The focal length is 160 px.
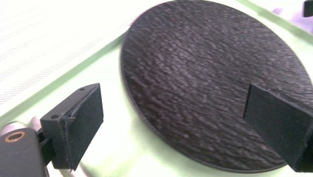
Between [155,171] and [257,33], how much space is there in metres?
0.21

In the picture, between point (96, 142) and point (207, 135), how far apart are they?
0.315 ft

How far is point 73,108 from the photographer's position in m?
0.07

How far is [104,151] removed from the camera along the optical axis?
0.13m

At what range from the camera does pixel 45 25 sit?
19.1 cm

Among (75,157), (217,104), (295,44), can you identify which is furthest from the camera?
(295,44)

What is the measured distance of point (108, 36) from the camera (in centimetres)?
19.7

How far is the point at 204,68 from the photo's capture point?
17.8 cm

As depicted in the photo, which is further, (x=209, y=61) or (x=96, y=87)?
(x=209, y=61)

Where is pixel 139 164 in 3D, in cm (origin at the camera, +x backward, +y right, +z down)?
(-13.2, -1.4, 6.2)

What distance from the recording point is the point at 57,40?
18.3cm

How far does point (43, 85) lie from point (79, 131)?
98mm

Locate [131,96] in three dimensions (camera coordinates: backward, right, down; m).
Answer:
(-0.144, -0.022, 0.007)

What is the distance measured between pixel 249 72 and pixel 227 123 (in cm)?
7.4

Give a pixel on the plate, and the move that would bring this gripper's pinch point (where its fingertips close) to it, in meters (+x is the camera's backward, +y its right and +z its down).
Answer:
[207,85], offset (-0.056, 0.043, -0.006)

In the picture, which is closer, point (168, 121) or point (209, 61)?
point (168, 121)

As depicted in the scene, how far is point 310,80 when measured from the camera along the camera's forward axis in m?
0.18

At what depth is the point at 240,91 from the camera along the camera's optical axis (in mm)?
171
